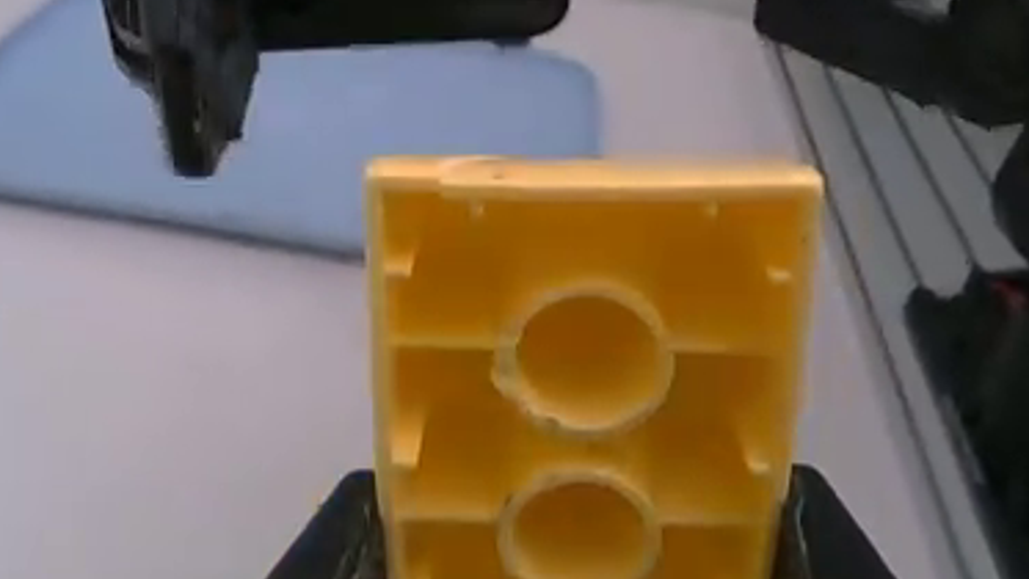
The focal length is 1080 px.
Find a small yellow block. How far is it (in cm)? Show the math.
Position in the image: (591, 323)
Edges: (379, 430), (790, 439)
Apparent size = sqrt((790 - 379)^2 + (439 - 430)^2) = 411 px
Actual size ≈ 3.2 cm
Depth = focal length * actual size / apparent size = 1080 * 3.2 / 411 = 8.4 cm
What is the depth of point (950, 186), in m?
0.68
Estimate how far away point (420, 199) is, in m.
0.08
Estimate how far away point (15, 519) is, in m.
0.40
